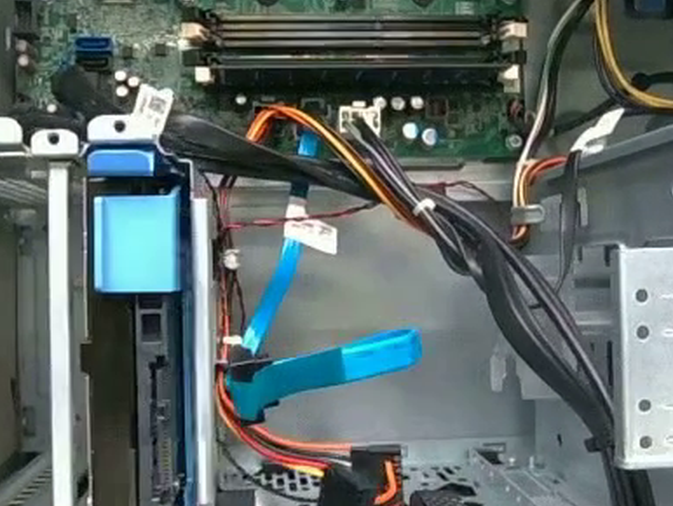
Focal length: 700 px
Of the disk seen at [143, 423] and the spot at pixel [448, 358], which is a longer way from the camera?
spot at pixel [448, 358]

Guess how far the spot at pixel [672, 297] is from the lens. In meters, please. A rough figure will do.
0.20

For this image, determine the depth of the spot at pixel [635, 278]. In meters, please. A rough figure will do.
0.19

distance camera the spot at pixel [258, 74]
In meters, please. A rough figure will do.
0.30

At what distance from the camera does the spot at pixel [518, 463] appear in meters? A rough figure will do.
0.35

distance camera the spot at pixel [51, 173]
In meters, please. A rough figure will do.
0.19

